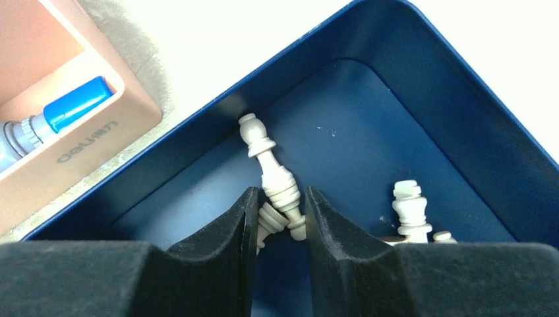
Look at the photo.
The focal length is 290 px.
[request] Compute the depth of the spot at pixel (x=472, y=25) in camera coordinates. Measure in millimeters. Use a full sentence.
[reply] The distance from the camera to the spot at pixel (x=472, y=25) is 175 mm.
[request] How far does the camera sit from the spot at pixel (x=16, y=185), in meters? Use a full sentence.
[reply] The camera sees the spot at pixel (x=16, y=185) at a depth of 0.123 m.
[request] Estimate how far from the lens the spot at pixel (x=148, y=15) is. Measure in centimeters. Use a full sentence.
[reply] The distance between the lens and the spot at pixel (x=148, y=15) is 17.0 cm.
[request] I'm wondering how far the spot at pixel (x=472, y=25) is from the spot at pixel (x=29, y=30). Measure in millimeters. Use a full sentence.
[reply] The direct distance between the spot at pixel (x=29, y=30) and the spot at pixel (x=472, y=25) works out to 240 mm.
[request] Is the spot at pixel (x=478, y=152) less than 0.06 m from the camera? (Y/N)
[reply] N
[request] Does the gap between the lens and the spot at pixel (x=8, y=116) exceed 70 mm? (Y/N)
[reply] Y
